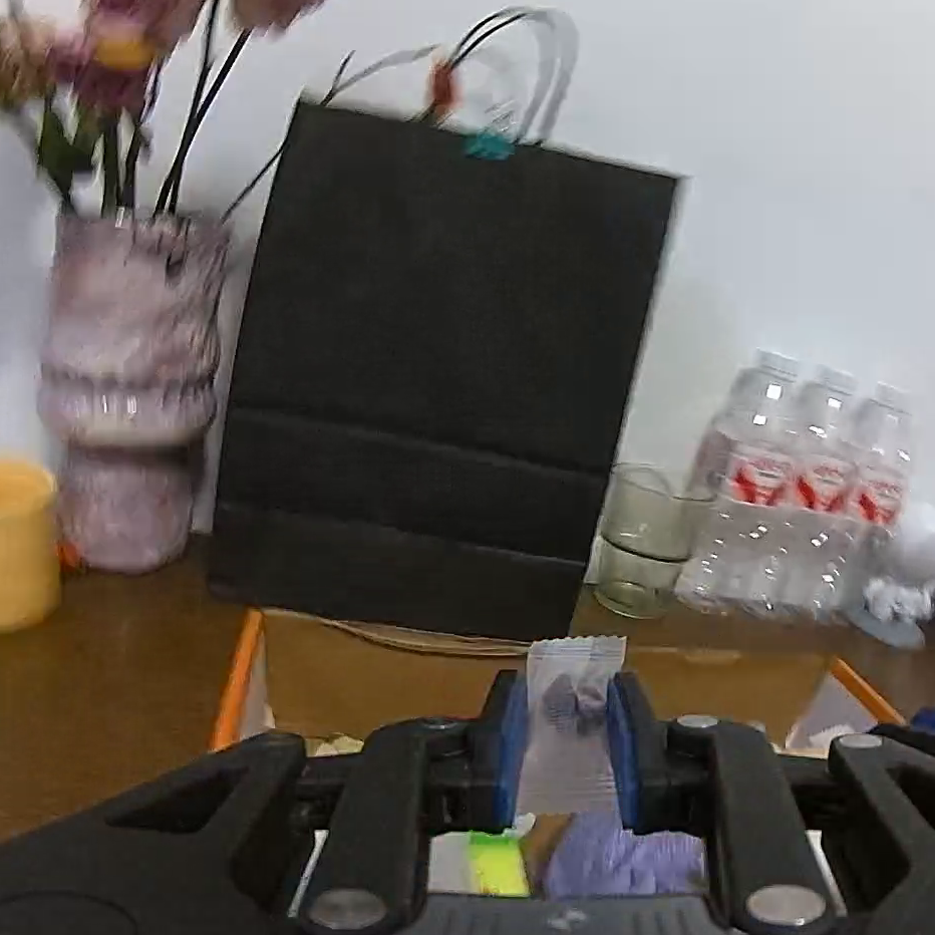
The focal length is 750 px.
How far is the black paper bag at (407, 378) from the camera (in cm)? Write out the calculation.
Actual size ≈ 25.3 cm
Endpoints: (238, 338), (622, 429)
Size in pixels = sqrt((622 - 238)^2 + (429 - 338)^2) = 395 px
Distance = focal length * actual size / size in pixels = 750 * 25.3 / 395 = 48.0 cm
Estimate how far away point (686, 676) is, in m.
0.404
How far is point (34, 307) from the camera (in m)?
0.475
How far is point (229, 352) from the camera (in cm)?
49.0
